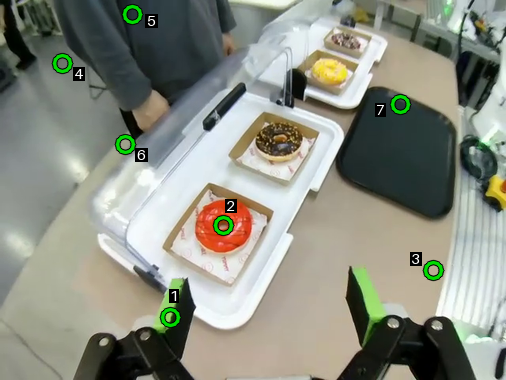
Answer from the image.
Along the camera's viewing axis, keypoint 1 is 0.108m out.
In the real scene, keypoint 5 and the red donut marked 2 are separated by 0.500m, point to point.
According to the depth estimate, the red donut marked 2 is 0.475m from the camera.
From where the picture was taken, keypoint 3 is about 0.428m away.
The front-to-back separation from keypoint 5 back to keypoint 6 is 1.207m.
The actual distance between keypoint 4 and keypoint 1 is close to 3.478m.
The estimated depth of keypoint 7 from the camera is 0.659m.
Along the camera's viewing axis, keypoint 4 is 2.455m out.
